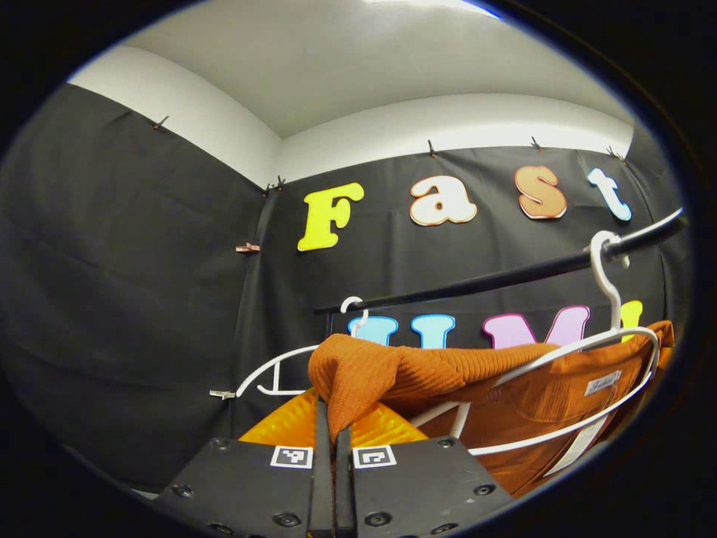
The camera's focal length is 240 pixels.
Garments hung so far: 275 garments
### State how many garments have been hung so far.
So far, 275 garments have been hung.

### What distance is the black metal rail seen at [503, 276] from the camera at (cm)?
about 20 centimeters

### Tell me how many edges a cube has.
12 edges

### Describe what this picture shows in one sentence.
A black gripper with yellow-orange fingers holds a piece of rust-orange clothing near white hangers and a dark rail, with colorful letters on a black-covered wall behind.

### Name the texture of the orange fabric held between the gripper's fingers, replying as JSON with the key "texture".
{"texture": "ribbed"}

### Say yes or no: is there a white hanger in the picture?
Yes, there is.

